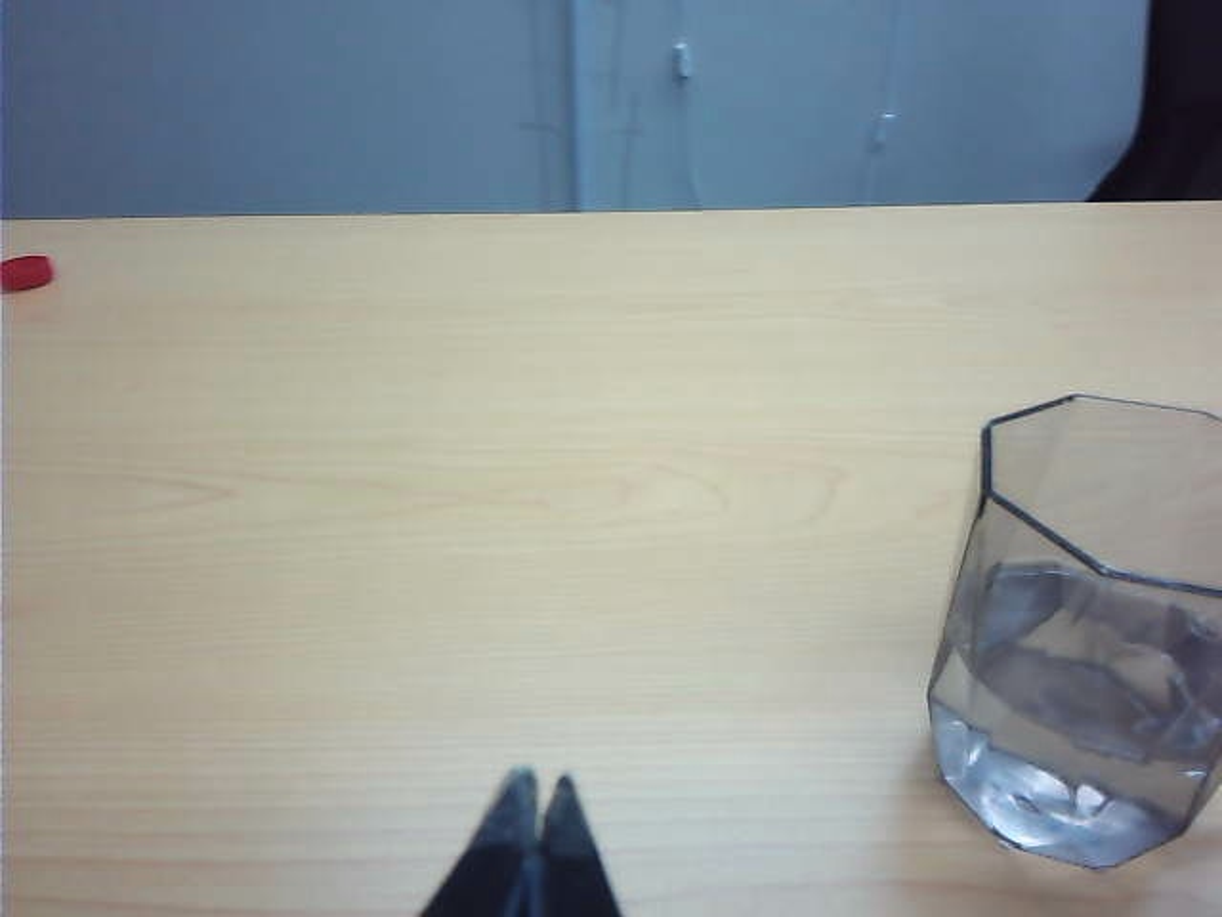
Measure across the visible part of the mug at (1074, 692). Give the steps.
True span ~ 12.0 cm
Edge pixels: (1074, 394), (1074, 862)
Apparent span = 862 - 394 = 468 px
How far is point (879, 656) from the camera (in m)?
0.292
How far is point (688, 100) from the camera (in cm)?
171.0
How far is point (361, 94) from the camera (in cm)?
169.4
